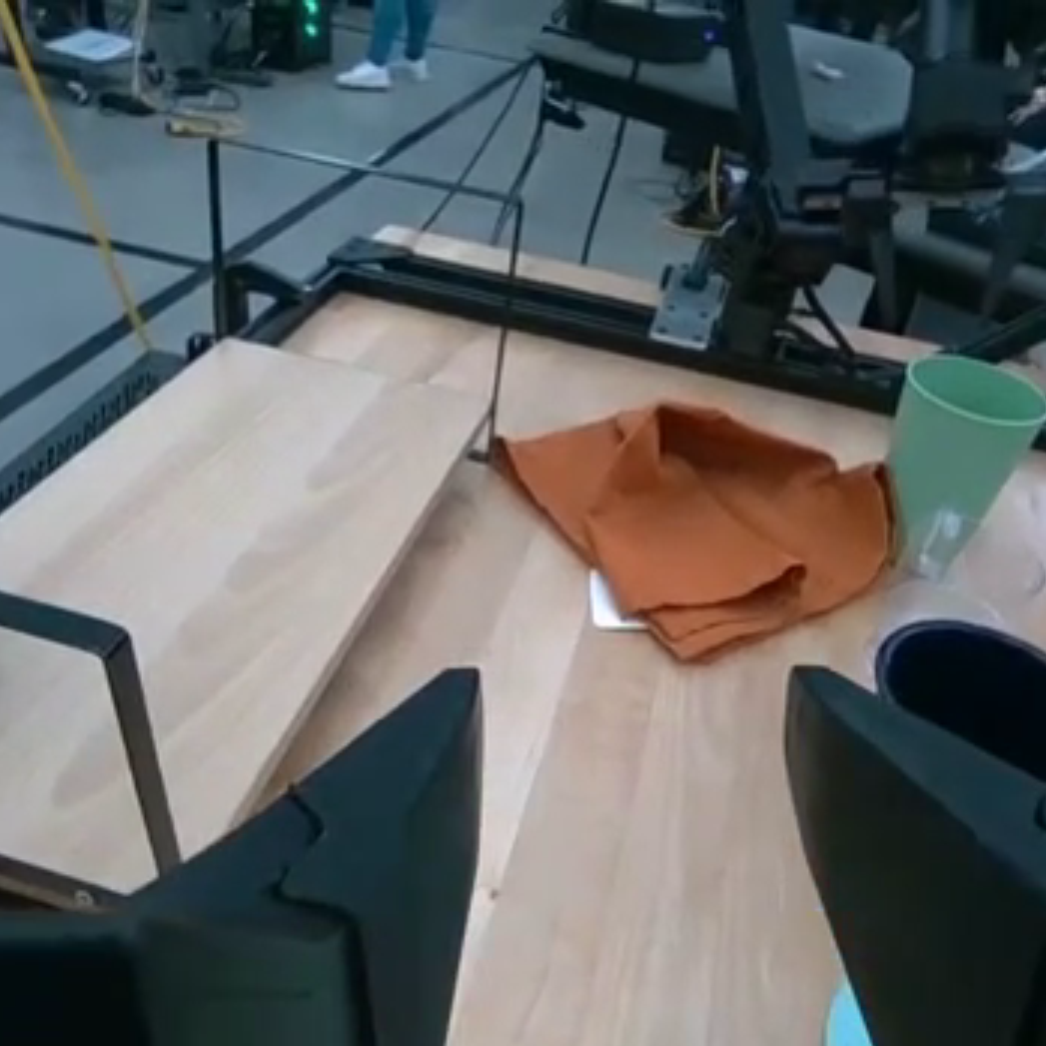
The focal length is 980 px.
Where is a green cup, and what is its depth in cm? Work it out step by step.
Position in the image: (945, 421)
Opposite edges: (896, 532), (994, 364)
Size in the image = √((994 − 896)² + (532 − 364)²) = 194 px
Real size ≈ 12.1 cm
Distance = focal length × real size ÷ size in the image = 980 × 12.1 ÷ 194 = 61.1 cm
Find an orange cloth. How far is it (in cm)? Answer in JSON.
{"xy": [732, 534], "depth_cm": 62.3}
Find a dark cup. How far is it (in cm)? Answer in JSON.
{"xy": [972, 678], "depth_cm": 45.9}
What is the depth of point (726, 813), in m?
0.458
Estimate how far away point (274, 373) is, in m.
0.641
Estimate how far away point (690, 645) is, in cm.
53.9
